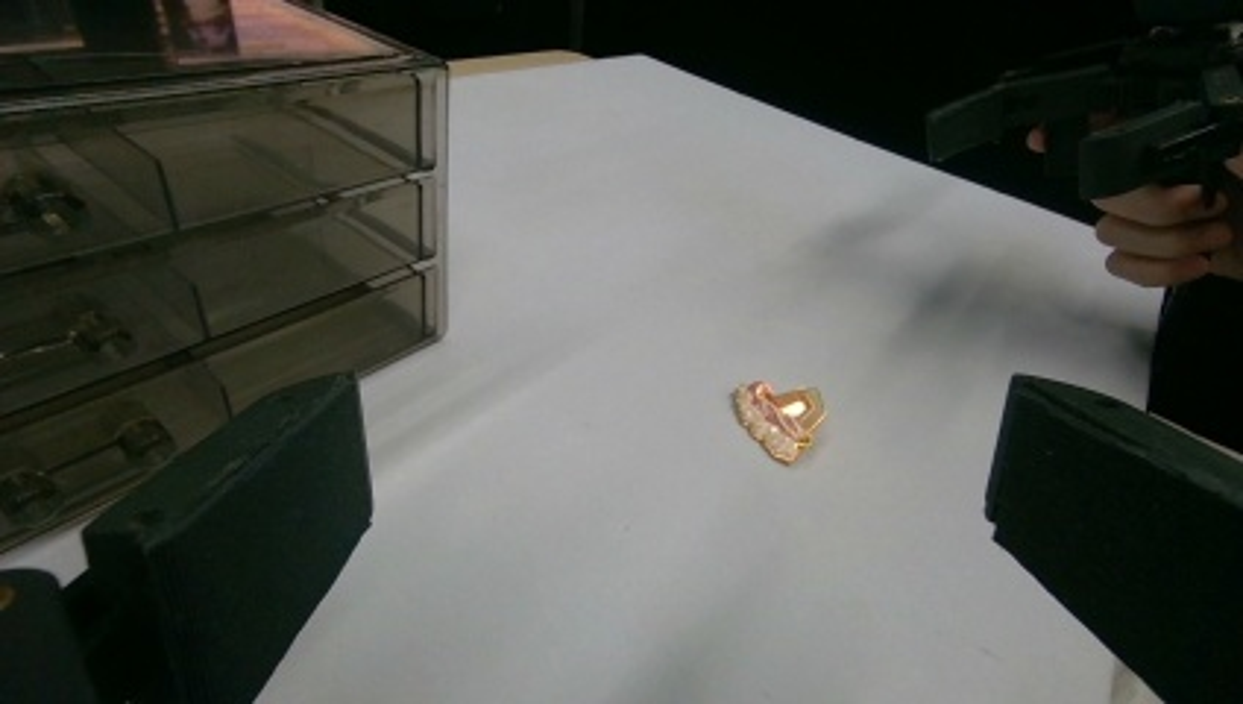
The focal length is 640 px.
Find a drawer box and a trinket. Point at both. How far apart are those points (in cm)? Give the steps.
Drawer box: at (180, 221), depth: about 15.3 cm
Trinket: at (784, 420), depth: about 24.0 cm
Gap across the image: about 17.7 cm
Depth gap = 24.0 - 15.3 = 8.7 cm
Straight-line distance = sqrt(gap across the image^2 + depth gap^2) = sqrt(17.7^2 + 8.7^2) = 19.7 cm
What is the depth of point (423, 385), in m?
0.231
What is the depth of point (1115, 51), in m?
0.296
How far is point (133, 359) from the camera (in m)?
0.159
